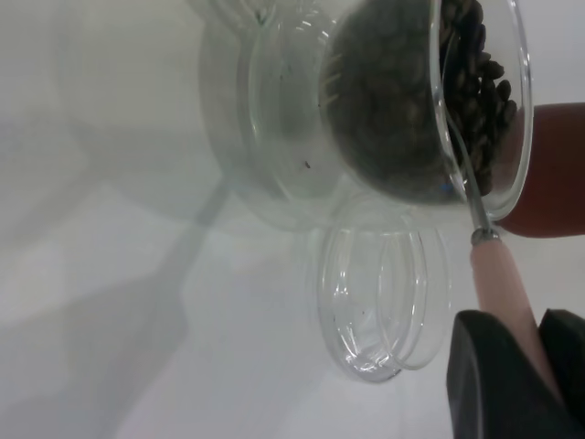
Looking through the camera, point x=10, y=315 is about 13.9 centimeters away.
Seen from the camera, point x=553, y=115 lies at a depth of 37.2 centimeters.
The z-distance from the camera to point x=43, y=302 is 14.6 centimeters.
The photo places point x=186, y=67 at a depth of 18.5 centimeters.
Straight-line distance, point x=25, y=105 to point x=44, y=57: 1.5 centimeters.
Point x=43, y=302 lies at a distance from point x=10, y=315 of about 0.9 centimeters.
